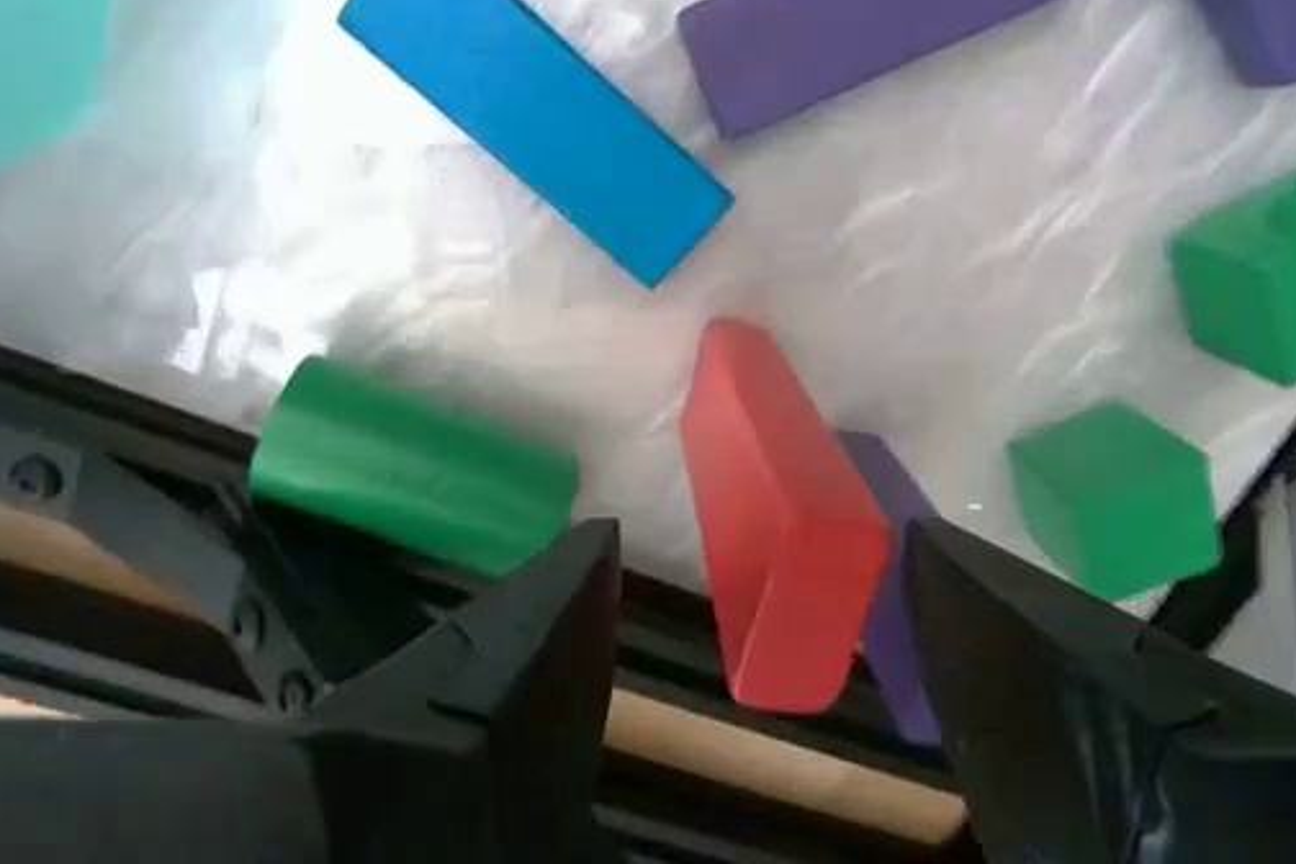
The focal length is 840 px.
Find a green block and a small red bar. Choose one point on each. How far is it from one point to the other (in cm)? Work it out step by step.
Green block: pixel (402, 464), depth ≈ 16.6 cm
Small red bar: pixel (780, 543), depth ≈ 11.6 cm
Difference across the image ≈ 6.9 cm
Depth difference = 16.6 - 11.6 = 5.0 cm
Total distance = √(difference across the image² + depth difference²) = √(6.9² + 5.0²) = 8.5 cm
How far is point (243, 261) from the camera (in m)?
0.18
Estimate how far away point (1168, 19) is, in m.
0.17
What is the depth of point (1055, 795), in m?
0.07
